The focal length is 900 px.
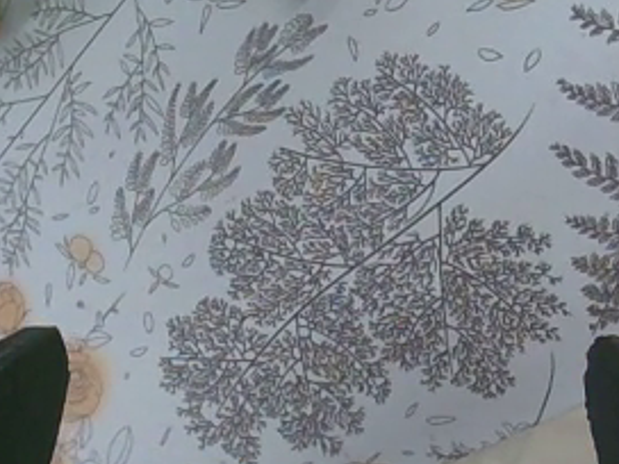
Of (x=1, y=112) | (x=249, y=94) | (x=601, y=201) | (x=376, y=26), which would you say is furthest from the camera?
(x=1, y=112)

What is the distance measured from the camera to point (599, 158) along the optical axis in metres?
0.245

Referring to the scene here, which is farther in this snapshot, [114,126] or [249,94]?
[114,126]

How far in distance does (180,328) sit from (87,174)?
64 mm

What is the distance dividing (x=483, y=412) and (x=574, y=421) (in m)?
0.027

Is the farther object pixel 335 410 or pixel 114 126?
pixel 114 126

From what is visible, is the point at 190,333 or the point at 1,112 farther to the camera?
the point at 1,112

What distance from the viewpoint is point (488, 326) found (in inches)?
10.44

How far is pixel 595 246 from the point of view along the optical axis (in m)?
0.249

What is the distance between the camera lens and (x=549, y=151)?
250 mm

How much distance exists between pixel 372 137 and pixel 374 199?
0.74 inches

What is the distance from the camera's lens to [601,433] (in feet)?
0.463

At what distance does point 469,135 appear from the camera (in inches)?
10.21

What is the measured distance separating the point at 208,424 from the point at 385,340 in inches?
2.99

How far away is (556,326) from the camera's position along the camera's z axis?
25.7cm

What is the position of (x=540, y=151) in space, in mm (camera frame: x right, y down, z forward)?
(65, -23, 252)

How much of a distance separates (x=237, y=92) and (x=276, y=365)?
9.1 cm

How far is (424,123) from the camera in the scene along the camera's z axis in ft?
0.869

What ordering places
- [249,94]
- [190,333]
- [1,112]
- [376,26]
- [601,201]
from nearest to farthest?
[601,201] → [376,26] → [249,94] → [190,333] → [1,112]

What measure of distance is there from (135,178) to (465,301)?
122 millimetres

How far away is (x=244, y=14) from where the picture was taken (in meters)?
0.284

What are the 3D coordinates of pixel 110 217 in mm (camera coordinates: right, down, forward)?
(-70, -5, 318)

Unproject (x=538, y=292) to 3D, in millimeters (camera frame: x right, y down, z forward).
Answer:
(66, 18, 257)
